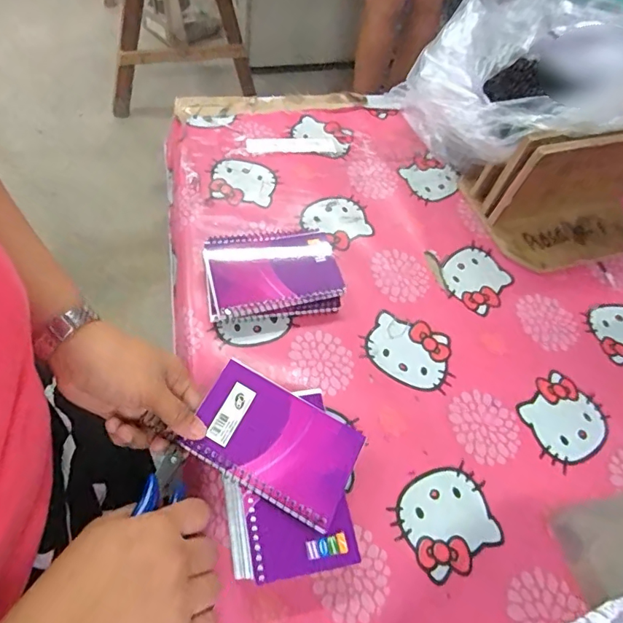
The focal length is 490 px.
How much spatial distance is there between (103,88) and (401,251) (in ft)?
5.11

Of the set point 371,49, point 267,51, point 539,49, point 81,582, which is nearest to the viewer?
point 81,582

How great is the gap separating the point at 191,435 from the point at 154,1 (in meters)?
1.92

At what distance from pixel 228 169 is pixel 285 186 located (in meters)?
0.07

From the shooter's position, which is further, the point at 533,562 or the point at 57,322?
the point at 533,562

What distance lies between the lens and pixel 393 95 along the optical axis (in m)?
0.68

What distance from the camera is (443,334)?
20.25 inches

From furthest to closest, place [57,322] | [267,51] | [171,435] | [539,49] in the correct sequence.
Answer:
[267,51]
[539,49]
[171,435]
[57,322]

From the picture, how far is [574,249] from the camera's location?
59.3cm

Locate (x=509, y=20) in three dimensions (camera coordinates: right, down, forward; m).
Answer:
(0.259, -0.383, 0.636)

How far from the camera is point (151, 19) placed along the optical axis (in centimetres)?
177.5

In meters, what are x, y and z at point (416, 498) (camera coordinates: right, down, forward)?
(0.086, 0.155, 0.430)

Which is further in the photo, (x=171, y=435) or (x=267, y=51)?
(x=267, y=51)

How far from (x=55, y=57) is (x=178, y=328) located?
1.77 m

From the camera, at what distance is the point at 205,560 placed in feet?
1.08

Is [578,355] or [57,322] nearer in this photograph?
[57,322]

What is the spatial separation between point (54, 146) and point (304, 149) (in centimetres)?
123.2

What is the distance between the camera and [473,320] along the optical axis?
20.81 inches

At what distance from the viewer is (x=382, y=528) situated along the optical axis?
419mm

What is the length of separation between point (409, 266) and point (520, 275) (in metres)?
0.13

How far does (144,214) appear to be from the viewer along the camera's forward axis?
138.5 centimetres

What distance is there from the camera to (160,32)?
5.941 ft

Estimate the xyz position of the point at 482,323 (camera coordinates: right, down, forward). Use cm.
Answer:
(17.6, 1.1, 52.7)
